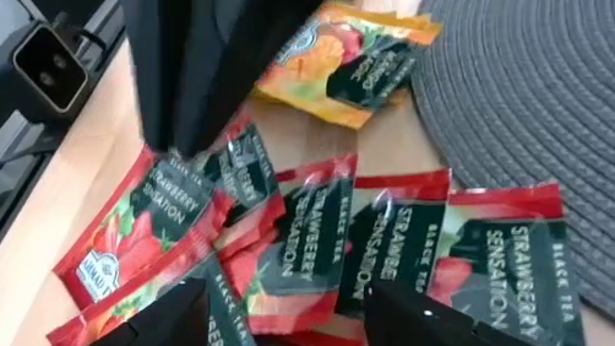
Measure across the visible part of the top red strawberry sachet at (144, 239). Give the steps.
True size ≈ 6.1 cm
Opposite edges: (100, 299), (194, 173)
Size in pixels = √((194 − 100)² + (299 − 173)²) = 157 px
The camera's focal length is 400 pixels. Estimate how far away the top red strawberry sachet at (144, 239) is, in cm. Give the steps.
Distance = focal length × true size ÷ size in pixels = 400 × 6.1 ÷ 157 = 15.5 cm
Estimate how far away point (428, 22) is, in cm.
18.5
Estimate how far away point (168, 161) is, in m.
0.174
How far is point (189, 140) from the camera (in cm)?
11.1
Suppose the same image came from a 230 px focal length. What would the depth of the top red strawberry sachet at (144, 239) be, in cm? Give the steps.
Distance = focal length × true size ÷ size in pixels = 230 × 6.1 ÷ 157 = 8.9 cm
